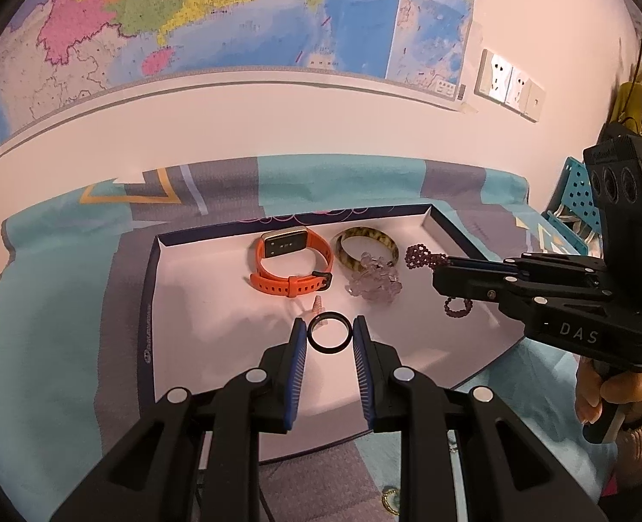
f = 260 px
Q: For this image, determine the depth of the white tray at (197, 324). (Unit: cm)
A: 17.5 cm
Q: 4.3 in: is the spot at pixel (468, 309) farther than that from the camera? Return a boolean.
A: True
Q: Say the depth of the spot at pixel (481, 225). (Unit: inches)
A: 13.1 in
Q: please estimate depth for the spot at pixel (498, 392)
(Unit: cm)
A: 15.5 cm
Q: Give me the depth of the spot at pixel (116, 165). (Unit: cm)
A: 23.4 cm
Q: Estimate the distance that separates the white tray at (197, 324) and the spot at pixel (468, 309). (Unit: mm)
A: 190 mm
